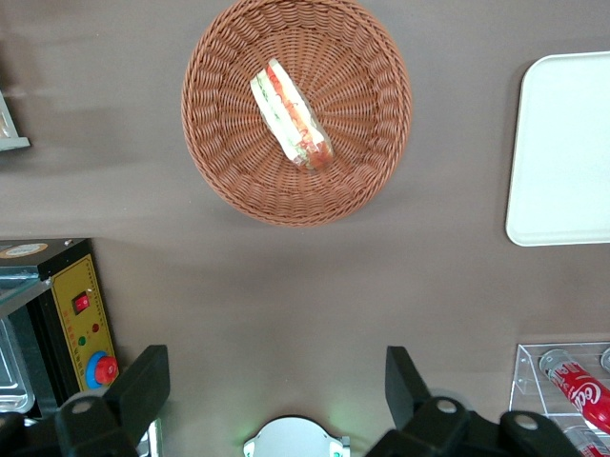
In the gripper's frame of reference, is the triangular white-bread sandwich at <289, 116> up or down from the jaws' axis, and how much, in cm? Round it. 14 centimetres up.
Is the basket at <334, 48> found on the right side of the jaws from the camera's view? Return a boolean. True
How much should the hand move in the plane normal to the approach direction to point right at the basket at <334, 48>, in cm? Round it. 5 centimetres right, 24 centimetres up.
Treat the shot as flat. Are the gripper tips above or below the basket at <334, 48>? Below.
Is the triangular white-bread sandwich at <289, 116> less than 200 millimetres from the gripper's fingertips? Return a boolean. False
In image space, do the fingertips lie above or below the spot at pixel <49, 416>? Above.
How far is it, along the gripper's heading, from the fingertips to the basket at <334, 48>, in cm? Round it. 36 centimetres.
